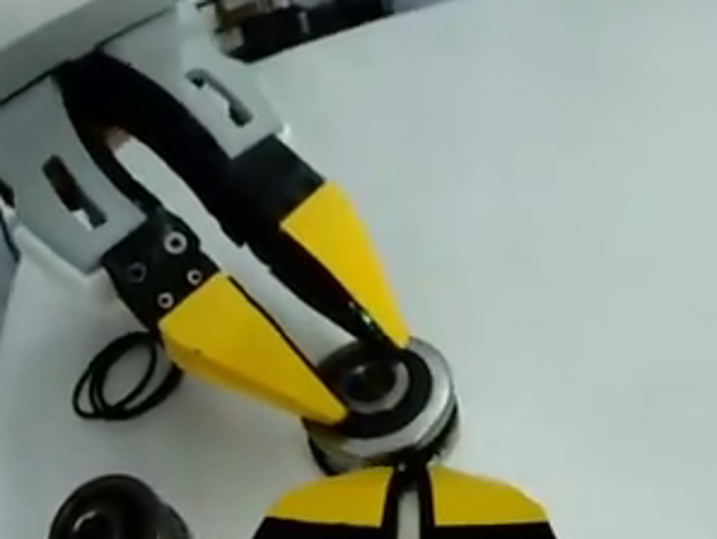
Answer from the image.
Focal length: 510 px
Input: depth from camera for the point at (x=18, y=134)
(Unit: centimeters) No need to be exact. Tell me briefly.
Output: Around 10cm.
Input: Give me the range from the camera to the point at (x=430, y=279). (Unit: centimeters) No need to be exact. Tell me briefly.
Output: 19cm or so.
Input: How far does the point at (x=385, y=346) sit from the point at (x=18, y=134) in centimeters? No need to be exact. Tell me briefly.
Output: Looks like 11cm.
